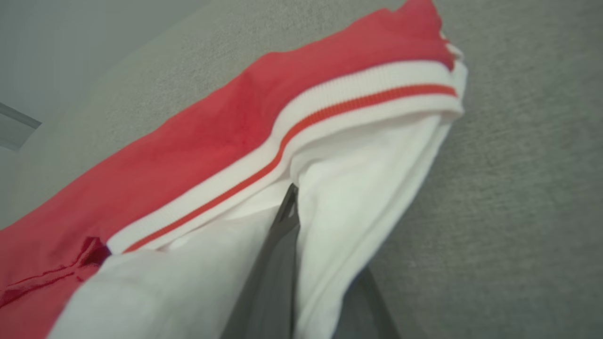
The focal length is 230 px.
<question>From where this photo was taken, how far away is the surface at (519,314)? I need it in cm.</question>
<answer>6.3</answer>
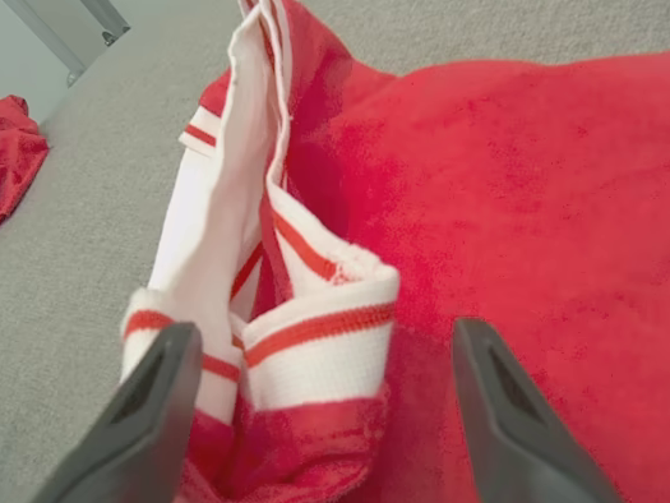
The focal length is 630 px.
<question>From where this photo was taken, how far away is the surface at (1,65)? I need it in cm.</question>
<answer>104.1</answer>
